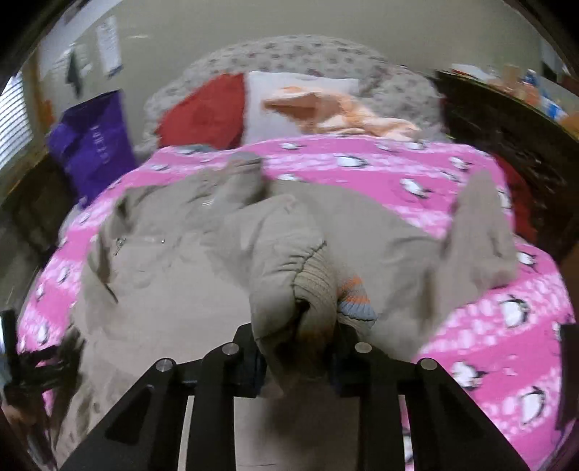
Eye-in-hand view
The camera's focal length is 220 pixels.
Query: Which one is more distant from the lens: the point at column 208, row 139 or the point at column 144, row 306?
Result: The point at column 208, row 139
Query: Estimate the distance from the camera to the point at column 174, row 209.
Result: ~10.6 inches
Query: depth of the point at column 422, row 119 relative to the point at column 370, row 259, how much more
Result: ~18.4 inches
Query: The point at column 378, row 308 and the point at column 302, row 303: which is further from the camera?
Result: The point at column 378, row 308
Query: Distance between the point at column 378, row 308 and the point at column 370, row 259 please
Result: ~2.0 inches
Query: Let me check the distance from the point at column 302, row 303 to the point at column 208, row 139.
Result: ~30.2 inches
